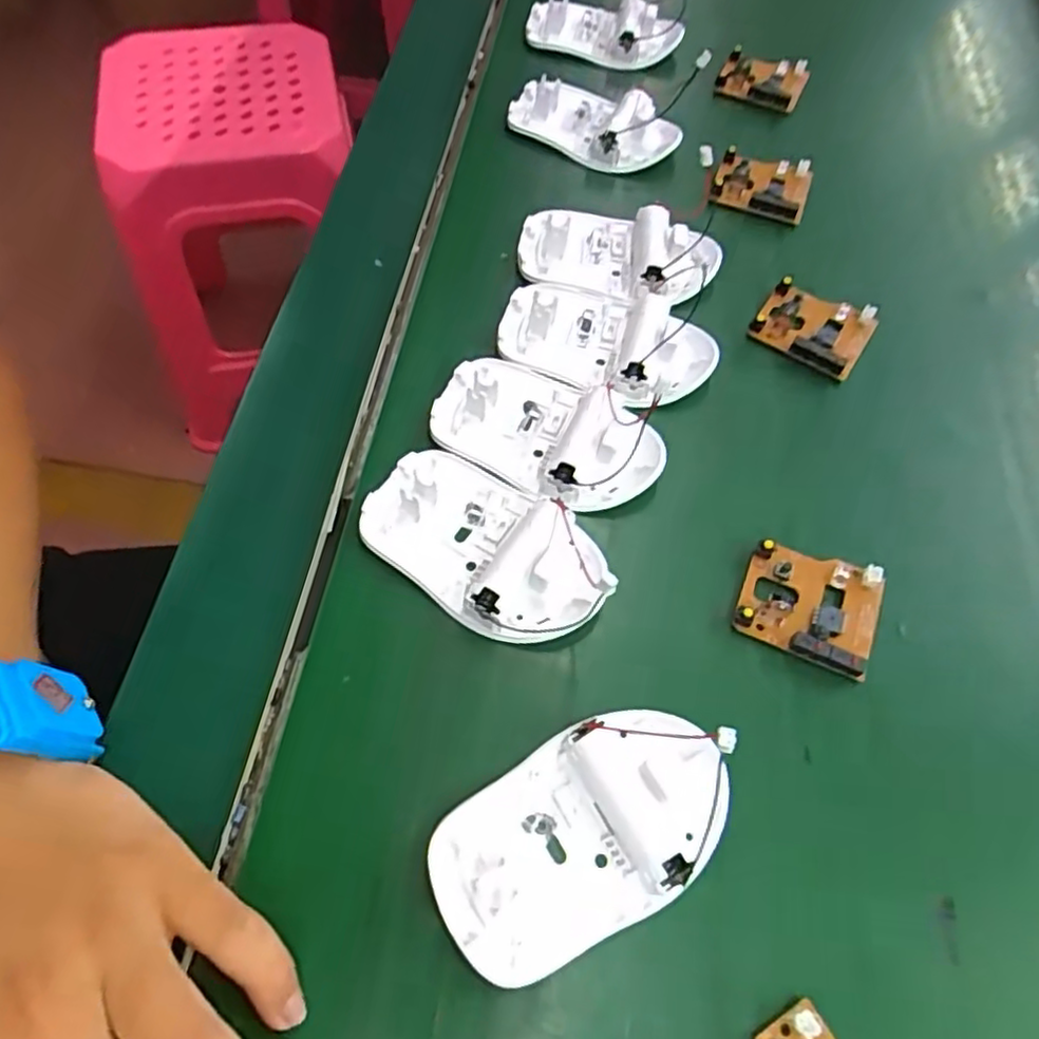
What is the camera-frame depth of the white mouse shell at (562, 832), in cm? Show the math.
Edge pixels: (439, 913), (737, 734)
Real size across the view ≈ 10.9 cm
Size in the image = √((737 - 439)² + (913 - 734)²) = 348 px
Focal length ≈ 720 px
Distance = focal length · real size / size in the image = 720 · 10.9 / 348 = 22.6 cm
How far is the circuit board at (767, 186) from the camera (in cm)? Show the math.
Edge pixels: (713, 172), (807, 198)
Real size across the view ≈ 5.3 cm
Size in the image = √((807 - 713)² + (198 - 172)²) = 98 px
Distance = focal length · real size / size in the image = 720 · 5.3 / 98 = 38.9 cm
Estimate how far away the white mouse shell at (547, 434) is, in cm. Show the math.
Edge pixels: (444, 389), (657, 478)
Real size across the view ≈ 9.5 cm
Size in the image = √((657 - 444)² + (478 - 389)²) = 231 px
Distance = focal length · real size / size in the image = 720 · 9.5 / 231 = 29.6 cm
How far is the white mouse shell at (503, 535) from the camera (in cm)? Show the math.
Edge pixels: (397, 463), (590, 620)
Real size across the view ≈ 9.3 cm
Size in the image = √((590 - 397)² + (620 - 463)²) = 249 px
Distance = focal length · real size / size in the image = 720 · 9.3 / 249 = 26.9 cm
